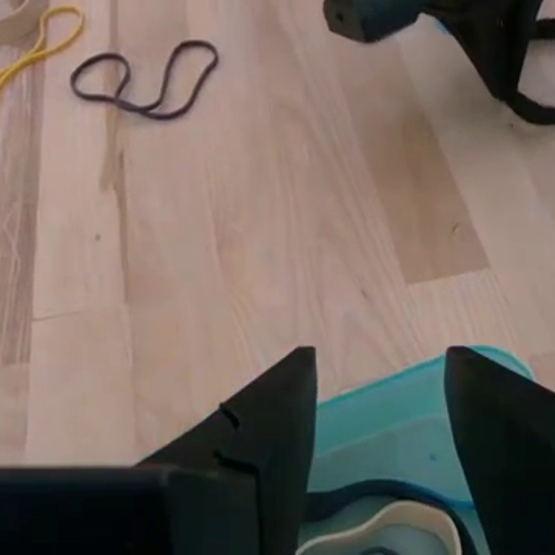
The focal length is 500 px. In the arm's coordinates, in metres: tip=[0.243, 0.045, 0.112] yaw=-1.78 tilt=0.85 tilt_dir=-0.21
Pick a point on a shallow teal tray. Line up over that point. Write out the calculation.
Shallow teal tray: at (381, 424)
Where the gripper would land: (355, 456)
Offset right in the image: about 0.012 m
Offset up in the image: about 0.014 m
Image right, in the arm's axes = (cos(yaw), sin(yaw)) = (cos(-1.78), sin(-1.78)) = (-0.208, -0.978)
Image up, in the arm's axes = (-sin(yaw), cos(yaw)) = (0.978, -0.208)
Move = offset right * image right + offset up * image up = 0.012 * (-0.208, -0.978) + 0.014 * (0.978, -0.208) = (0.011, -0.015) m
New position = tip + move = (0.243, 0.045) + (0.011, -0.015) = (0.254, 0.030) m
Length of the move = sqrt(0.011^2 + (-0.015)^2) = 0.019 m
Lined up to begin with (within 0.02 m)? 0.019 < 0.02, so yes
